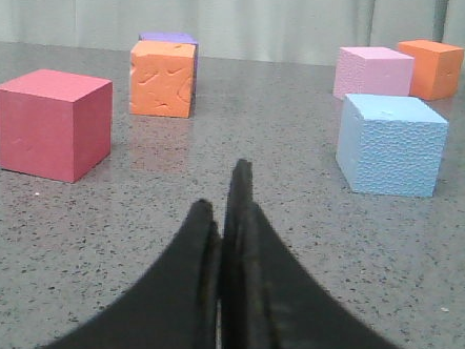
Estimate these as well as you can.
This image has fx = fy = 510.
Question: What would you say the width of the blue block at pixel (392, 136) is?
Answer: 80 millimetres

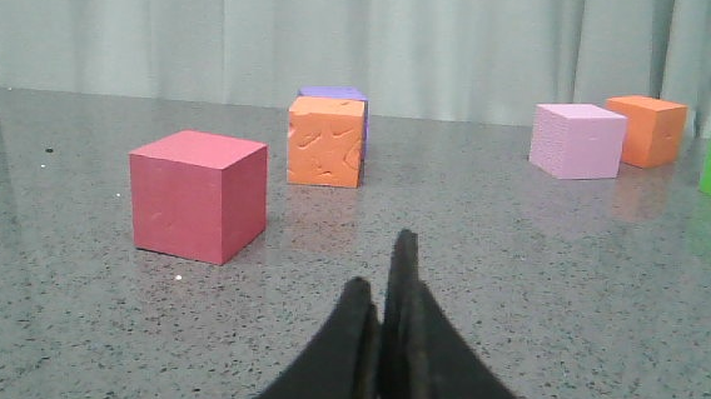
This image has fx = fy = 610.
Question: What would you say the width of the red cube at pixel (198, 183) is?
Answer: 81 millimetres

